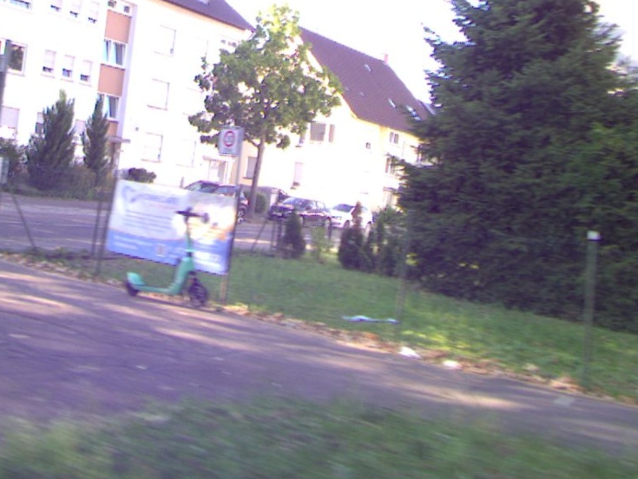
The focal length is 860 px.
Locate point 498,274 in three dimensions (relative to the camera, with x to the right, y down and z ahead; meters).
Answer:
(3.42, 0.63, 17.46)

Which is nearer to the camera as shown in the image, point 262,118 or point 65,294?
point 65,294

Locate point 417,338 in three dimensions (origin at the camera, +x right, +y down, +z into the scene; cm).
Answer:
(122, 121, 1143)

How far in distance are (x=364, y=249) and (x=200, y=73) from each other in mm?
29221

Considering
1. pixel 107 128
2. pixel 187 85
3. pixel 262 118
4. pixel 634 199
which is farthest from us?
pixel 187 85

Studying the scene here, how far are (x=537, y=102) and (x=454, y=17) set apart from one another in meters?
2.50

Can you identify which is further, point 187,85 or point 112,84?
point 187,85

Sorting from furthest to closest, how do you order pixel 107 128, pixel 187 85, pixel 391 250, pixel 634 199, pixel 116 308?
pixel 187 85 > pixel 107 128 > pixel 391 250 > pixel 634 199 > pixel 116 308

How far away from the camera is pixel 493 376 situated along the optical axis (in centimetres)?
983

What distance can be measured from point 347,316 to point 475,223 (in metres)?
5.60

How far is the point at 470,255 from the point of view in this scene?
1763 cm

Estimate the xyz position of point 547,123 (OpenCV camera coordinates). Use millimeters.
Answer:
(4350, -2168, 17299)

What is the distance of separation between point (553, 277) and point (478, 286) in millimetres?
1594

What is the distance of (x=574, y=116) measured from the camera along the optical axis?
16869mm

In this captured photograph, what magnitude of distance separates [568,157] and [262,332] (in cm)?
846

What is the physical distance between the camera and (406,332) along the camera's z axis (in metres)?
12.0

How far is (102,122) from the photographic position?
37980 millimetres

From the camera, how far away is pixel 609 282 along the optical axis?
1627cm

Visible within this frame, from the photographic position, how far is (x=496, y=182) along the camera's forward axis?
675 inches

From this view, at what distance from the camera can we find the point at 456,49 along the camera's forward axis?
18.3m

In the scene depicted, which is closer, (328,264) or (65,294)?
(65,294)

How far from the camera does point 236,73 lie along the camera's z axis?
118ft

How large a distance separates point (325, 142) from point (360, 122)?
112 inches
